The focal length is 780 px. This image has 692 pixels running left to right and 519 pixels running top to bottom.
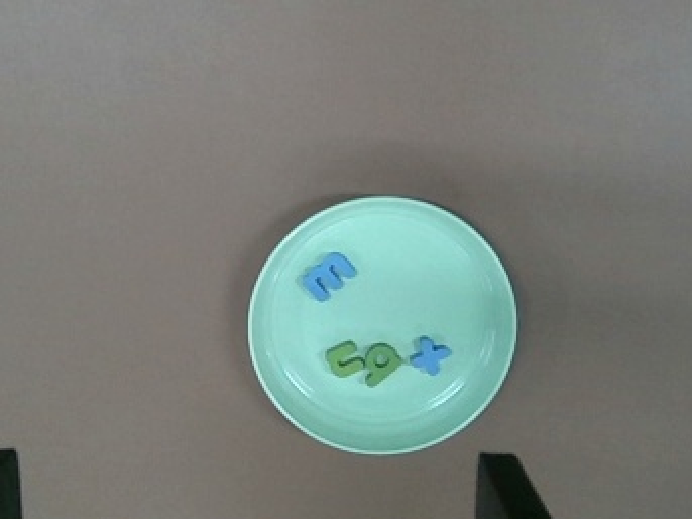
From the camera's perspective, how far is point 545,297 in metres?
0.62

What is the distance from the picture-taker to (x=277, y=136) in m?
0.58

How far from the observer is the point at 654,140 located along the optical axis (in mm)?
599

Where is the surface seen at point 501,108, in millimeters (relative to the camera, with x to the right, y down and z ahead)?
(115, -114, 586)

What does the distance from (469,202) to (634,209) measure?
0.418 ft

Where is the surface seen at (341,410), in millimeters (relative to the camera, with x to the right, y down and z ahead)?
(-4, 118, 624)

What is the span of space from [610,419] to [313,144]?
1.059 ft

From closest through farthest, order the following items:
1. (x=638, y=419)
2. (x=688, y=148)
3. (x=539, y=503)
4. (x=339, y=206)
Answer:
(x=539, y=503) → (x=339, y=206) → (x=688, y=148) → (x=638, y=419)

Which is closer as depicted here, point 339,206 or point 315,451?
point 339,206

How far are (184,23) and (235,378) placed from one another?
276 mm

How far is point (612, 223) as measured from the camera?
2.007 ft

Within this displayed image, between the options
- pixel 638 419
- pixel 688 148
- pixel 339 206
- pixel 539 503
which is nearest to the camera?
pixel 539 503

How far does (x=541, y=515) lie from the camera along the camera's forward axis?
13.0 centimetres

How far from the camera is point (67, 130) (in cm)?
56.9

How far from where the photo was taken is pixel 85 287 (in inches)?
23.50

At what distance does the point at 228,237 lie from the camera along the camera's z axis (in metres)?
0.59

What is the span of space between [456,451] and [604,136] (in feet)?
0.89

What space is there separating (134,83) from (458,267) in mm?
281

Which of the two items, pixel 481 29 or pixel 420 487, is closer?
pixel 481 29

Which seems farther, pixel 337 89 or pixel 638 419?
pixel 638 419

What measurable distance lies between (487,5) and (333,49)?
4.60 inches

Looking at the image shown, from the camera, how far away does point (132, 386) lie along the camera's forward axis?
0.62m

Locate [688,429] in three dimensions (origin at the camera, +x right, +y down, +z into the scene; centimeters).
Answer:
(27.4, 13.5, 65.3)
